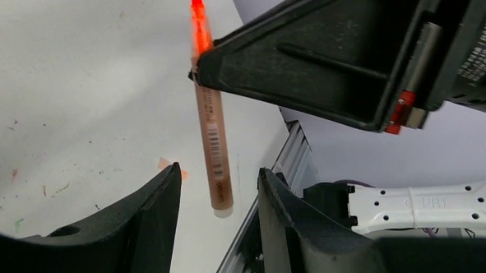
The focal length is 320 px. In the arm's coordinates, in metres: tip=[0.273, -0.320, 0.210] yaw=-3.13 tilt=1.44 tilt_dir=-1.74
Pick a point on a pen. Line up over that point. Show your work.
Pen: at (209, 98)
Where the gripper would land: (219, 173)
Gap right in the picture ≈ -0.023 m
Gap up in the picture ≈ 0.024 m
Picture right, in the arm's axes = (cos(yaw), sin(yaw)) = (cos(-3.13), sin(-3.13)) = (-1.000, -0.012)
Picture up, in the arm's axes = (-sin(yaw), cos(yaw)) = (0.012, -1.000)
Move = gap right · picture right + gap up · picture up = -0.023 · (-1.000, -0.012) + 0.024 · (0.012, -1.000) = (0.023, -0.024) m
New position = tip + move = (0.273, -0.320) + (0.023, -0.024) = (0.296, -0.344) m
Length of the move = √(0.023² + (-0.024)²) = 0.033 m
Already lined up (within 0.02 m)? 0.033 ≥ 0.02, so no
